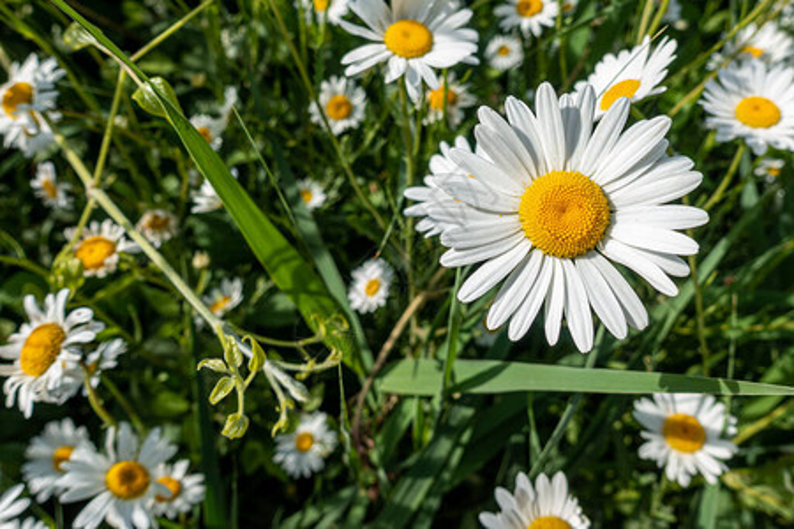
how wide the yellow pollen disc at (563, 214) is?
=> 0.7 inches
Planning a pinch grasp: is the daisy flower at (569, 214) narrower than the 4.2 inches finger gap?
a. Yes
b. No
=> a
